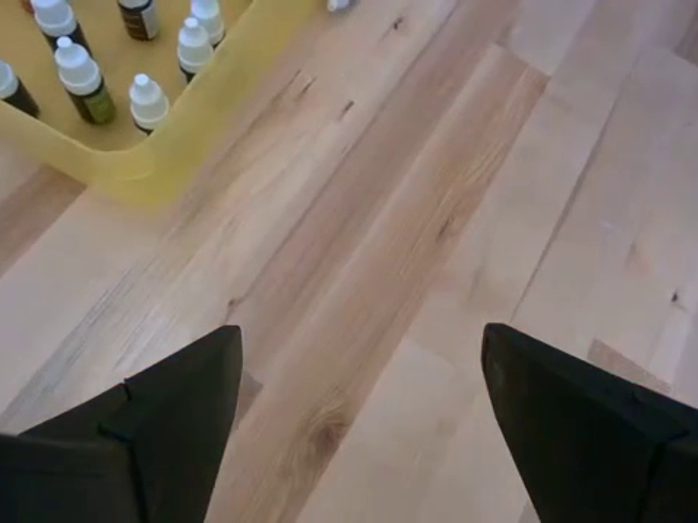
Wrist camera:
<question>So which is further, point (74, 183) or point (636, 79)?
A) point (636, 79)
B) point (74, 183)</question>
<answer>A</answer>
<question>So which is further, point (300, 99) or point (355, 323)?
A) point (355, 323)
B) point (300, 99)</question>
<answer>B</answer>
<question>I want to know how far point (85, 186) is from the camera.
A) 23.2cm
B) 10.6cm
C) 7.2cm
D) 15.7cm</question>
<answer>A</answer>
